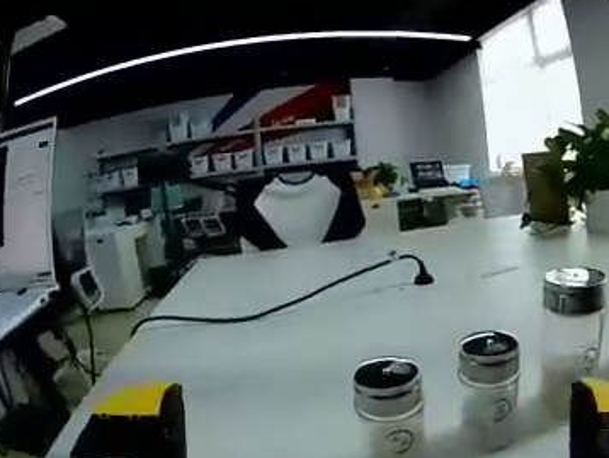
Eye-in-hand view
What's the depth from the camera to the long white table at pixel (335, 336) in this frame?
476 millimeters
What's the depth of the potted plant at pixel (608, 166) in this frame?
691 millimeters
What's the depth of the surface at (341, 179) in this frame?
1350 millimeters
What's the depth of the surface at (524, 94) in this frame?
3014 millimeters
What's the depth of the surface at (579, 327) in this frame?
198 millimeters
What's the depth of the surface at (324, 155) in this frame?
5120 millimeters
